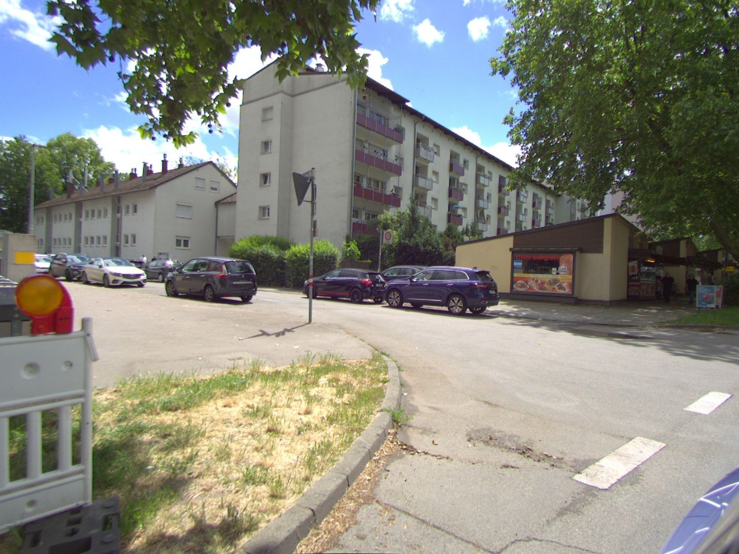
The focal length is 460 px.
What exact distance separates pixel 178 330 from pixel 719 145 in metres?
18.8

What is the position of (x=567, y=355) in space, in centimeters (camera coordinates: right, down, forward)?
(365, 140, 869)

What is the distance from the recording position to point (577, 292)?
2268cm

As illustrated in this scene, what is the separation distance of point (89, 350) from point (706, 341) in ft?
43.3

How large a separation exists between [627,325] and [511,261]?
10.6m

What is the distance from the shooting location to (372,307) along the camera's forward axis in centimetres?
1670

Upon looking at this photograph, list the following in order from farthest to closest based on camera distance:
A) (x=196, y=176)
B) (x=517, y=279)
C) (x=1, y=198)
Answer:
(x=1, y=198) → (x=196, y=176) → (x=517, y=279)

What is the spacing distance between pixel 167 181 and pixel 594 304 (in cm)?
3510

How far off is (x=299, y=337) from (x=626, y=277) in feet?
71.7

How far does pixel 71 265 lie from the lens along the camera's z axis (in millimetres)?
25074

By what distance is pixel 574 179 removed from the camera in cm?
2188

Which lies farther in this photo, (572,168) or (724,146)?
(572,168)

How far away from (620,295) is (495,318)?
12.0 m

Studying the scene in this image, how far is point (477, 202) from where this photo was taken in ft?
186

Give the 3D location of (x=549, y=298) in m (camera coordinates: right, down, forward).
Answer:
(9.03, 1.01, 23.52)

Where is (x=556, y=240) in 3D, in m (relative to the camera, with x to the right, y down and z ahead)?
(9.51, -1.78, 23.88)

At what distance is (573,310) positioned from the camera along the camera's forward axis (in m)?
18.7

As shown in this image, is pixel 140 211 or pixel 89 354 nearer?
pixel 89 354

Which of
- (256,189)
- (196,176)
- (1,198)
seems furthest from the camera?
(1,198)

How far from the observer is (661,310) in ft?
65.8

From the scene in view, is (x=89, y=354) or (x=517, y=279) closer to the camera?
(x=89, y=354)

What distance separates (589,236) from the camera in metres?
23.0

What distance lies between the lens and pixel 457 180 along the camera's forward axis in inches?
2098
